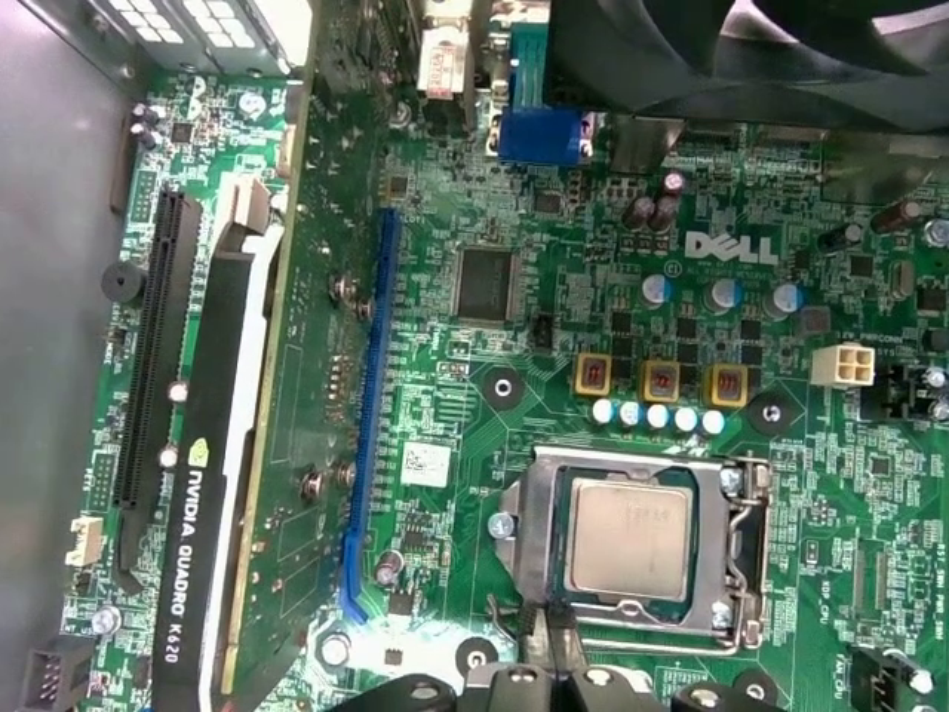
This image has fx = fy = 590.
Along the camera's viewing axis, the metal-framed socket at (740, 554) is 157 mm out.
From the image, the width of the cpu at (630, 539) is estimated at 32 mm.
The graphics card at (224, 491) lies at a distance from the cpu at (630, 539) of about 105 mm.
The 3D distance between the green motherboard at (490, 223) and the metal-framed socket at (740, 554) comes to 114 mm.
